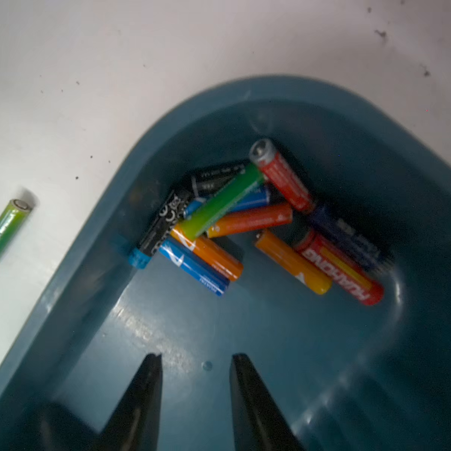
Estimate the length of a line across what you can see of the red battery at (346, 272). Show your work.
Real size ≈ 4.8 cm
Edge pixels: (303, 238), (380, 300)
Size in the image = √((380 − 303)² + (300 − 238)²) = 99 px
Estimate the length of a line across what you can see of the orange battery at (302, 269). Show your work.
Real size ≈ 4.4 cm
Edge pixels: (257, 235), (328, 289)
Size in the image = √((328 − 257)² + (289 − 235)²) = 89 px
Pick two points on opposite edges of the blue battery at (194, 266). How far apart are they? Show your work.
Real size ≈ 4.0 cm
Edge pixels: (162, 243), (226, 289)
Size in the image = √((226 − 162)² + (289 − 243)²) = 79 px
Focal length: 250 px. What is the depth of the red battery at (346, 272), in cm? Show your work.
Depth = focal length × real size ÷ size in the image = 250 × 4.8 ÷ 99 = 12.1 cm
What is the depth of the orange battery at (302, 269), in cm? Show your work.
Depth = focal length × real size ÷ size in the image = 250 × 4.4 ÷ 89 = 12.4 cm
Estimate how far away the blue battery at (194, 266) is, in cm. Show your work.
Depth = focal length × real size ÷ size in the image = 250 × 4.0 ÷ 79 = 12.7 cm
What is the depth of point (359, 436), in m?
0.13
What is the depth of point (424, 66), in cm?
11.8
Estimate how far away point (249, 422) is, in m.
0.07
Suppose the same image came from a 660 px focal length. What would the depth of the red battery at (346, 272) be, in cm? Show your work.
Depth = focal length × real size ÷ size in the image = 660 × 4.8 ÷ 99 = 32.0 cm
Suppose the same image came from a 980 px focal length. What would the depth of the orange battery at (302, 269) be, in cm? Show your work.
Depth = focal length × real size ÷ size in the image = 980 × 4.4 ÷ 89 = 48.4 cm
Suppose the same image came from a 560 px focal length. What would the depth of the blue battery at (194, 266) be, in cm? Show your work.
Depth = focal length × real size ÷ size in the image = 560 × 4.0 ÷ 79 = 28.4 cm
